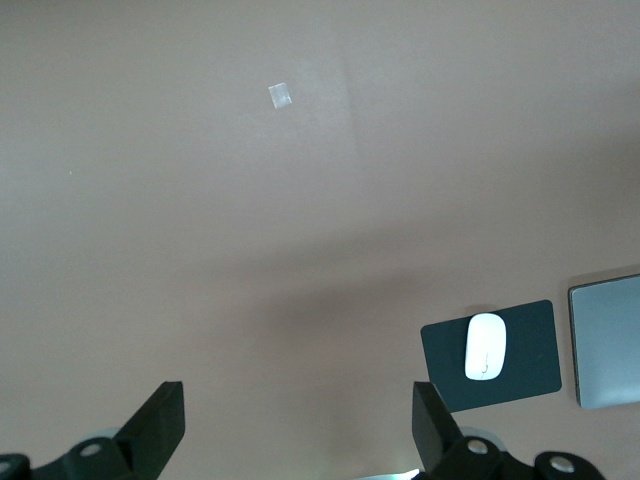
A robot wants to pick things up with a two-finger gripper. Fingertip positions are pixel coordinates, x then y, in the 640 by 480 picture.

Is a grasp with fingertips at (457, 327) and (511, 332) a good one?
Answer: Yes

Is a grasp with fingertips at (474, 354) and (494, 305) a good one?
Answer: No

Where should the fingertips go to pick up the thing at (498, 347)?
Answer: [[458, 343], [507, 344]]

